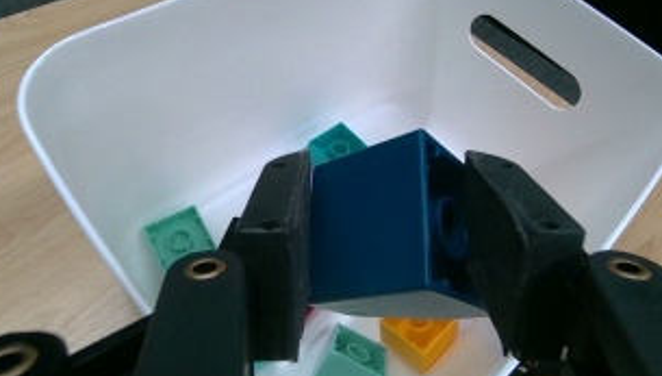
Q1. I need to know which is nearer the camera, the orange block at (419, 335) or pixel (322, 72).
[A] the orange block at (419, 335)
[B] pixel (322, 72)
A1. [A] the orange block at (419, 335)

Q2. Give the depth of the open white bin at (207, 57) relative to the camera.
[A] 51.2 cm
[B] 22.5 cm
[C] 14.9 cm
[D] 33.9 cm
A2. [B] 22.5 cm

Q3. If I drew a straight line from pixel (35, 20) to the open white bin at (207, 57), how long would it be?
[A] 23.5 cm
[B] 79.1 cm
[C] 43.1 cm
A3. [A] 23.5 cm

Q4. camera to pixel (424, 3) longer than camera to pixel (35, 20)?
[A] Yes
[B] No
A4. [B] No

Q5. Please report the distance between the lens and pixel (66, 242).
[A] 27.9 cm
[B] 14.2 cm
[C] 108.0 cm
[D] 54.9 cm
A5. [A] 27.9 cm

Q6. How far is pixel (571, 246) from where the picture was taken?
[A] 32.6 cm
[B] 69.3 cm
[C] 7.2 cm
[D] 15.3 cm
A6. [C] 7.2 cm

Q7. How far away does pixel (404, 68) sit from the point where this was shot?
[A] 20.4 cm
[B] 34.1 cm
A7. [B] 34.1 cm

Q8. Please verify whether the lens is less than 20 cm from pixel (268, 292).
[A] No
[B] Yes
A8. [B] Yes

